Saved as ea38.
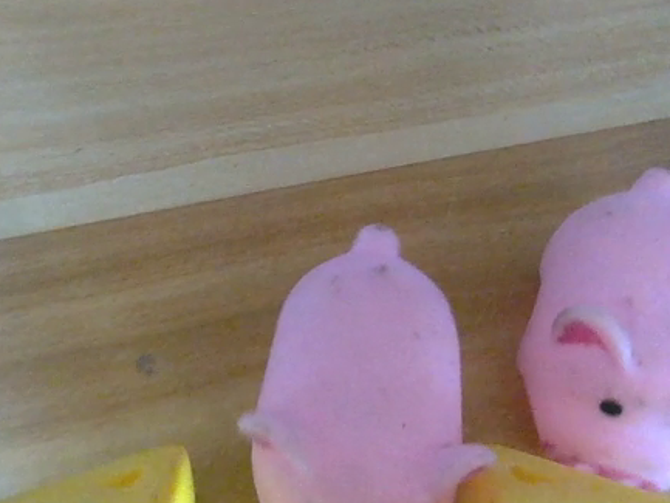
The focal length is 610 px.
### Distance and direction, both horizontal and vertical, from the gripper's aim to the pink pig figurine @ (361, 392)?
The offset is 4 mm right and 21 mm up.

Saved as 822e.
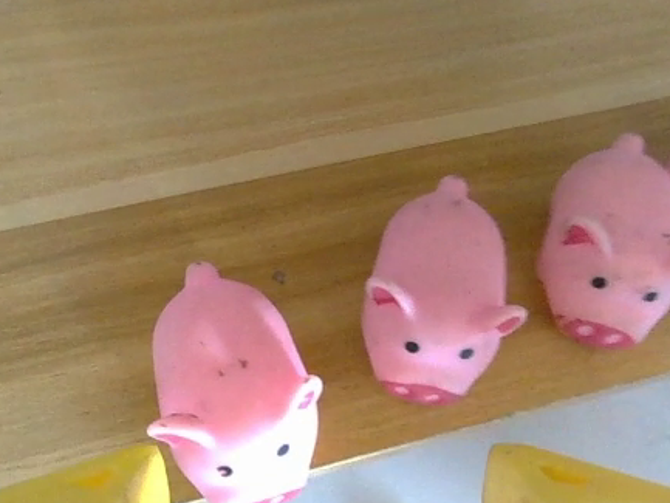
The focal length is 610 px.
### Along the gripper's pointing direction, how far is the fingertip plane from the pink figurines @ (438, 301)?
39 mm or so.

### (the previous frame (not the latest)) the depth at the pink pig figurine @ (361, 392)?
Maybe 79 mm.

